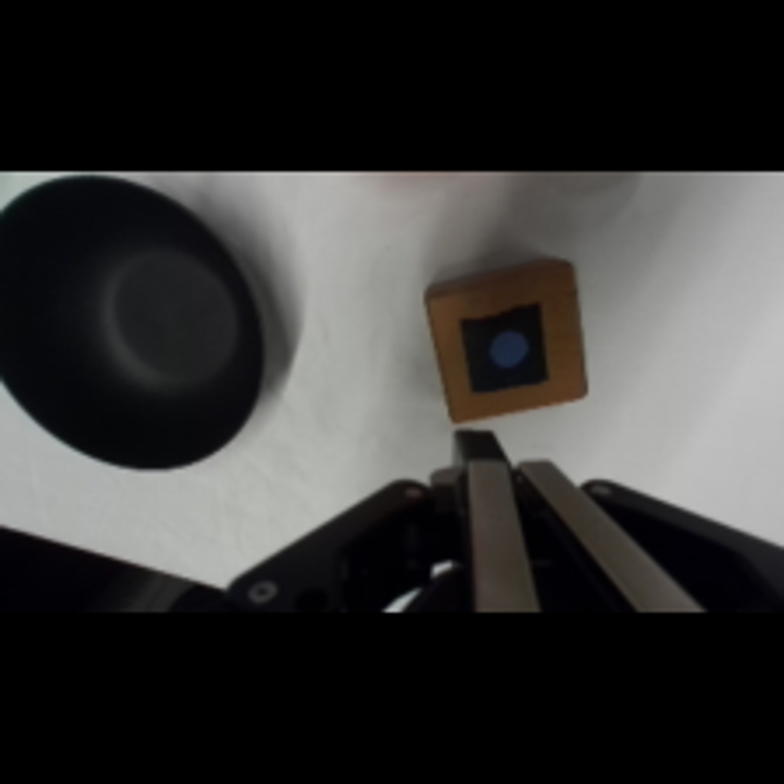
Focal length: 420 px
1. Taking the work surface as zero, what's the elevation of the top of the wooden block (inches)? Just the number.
1.9
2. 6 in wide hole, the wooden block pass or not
Yes.
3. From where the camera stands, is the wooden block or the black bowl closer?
wooden block
